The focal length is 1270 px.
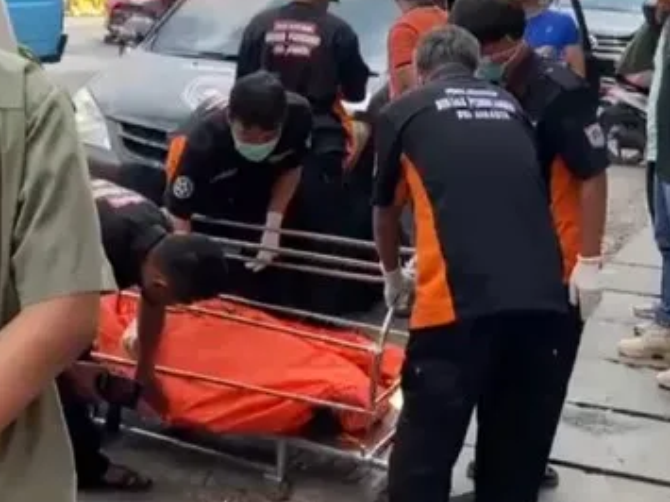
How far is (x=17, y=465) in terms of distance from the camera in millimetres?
1597

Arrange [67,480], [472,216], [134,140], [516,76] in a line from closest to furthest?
[67,480] → [472,216] → [516,76] → [134,140]

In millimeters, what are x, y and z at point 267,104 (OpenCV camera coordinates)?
(-235, -507, 4377)

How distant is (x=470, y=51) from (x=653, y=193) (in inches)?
85.4

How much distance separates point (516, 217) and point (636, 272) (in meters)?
3.95

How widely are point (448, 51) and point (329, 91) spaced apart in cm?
239

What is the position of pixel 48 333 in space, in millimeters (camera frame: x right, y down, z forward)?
(-346, 99, 1530)

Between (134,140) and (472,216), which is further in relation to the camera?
(134,140)

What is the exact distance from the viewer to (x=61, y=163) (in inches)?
60.0

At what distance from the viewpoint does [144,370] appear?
3642 mm

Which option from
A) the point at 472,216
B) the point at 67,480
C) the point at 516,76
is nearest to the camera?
the point at 67,480

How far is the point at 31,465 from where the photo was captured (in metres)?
1.61

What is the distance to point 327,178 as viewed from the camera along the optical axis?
5329 millimetres

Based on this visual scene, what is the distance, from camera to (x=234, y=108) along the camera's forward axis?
14.5 feet

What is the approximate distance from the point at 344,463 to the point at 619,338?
2.02 m

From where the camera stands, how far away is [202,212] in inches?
185

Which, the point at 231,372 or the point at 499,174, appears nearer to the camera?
the point at 499,174

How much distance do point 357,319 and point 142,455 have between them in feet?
5.40

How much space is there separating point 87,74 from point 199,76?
9.21 meters

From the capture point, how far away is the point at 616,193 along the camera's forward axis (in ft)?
31.0

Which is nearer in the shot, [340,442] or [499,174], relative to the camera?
[499,174]

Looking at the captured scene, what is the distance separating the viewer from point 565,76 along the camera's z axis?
3.67 meters

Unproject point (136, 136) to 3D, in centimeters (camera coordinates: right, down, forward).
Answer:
(-92, -53, 589)
